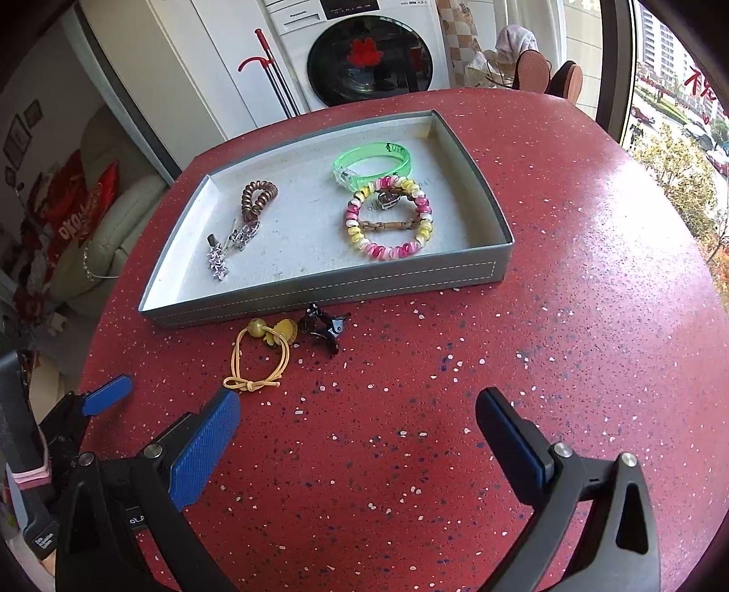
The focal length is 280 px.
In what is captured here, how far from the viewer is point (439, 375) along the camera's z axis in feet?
0.481

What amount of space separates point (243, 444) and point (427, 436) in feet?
0.367

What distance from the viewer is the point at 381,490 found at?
4.87 inches

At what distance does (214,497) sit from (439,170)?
1.038 ft

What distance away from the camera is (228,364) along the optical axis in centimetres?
18.6

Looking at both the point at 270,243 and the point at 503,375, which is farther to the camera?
the point at 270,243

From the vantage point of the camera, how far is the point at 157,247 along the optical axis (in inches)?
12.42

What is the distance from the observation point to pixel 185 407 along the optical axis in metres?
0.177

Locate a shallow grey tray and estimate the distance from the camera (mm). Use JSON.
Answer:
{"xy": [328, 289], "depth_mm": 168}

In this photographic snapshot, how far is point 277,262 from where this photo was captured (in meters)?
0.216

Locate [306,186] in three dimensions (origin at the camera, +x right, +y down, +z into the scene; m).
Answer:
(-0.051, -0.125, 0.260)

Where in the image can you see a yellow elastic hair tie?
[260, 360]

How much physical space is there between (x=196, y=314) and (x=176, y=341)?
0.048 meters

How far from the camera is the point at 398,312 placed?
172 mm

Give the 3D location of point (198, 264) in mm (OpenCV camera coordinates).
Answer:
(-162, -47, 251)

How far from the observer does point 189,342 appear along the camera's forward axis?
207 mm

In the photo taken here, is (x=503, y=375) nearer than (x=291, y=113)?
Yes

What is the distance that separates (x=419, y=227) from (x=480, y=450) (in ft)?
0.498

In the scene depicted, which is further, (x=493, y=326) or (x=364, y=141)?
(x=364, y=141)
